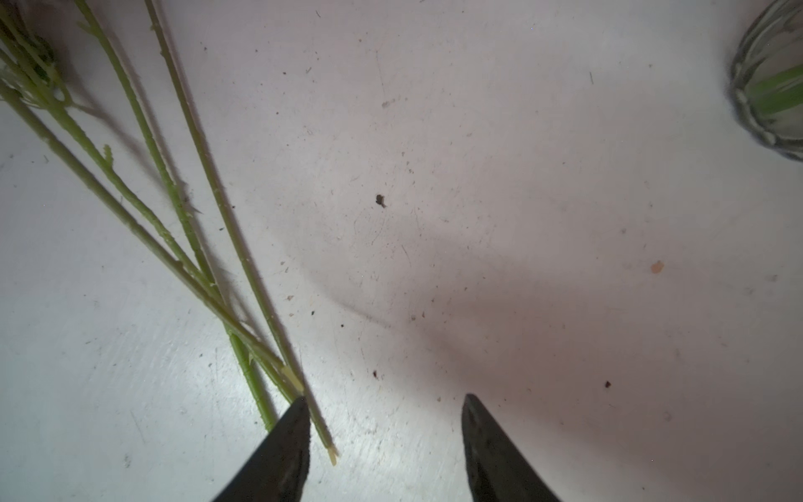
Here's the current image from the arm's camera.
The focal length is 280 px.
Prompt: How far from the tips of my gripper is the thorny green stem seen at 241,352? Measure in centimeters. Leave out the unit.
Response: 11.0

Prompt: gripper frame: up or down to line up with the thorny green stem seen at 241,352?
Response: down

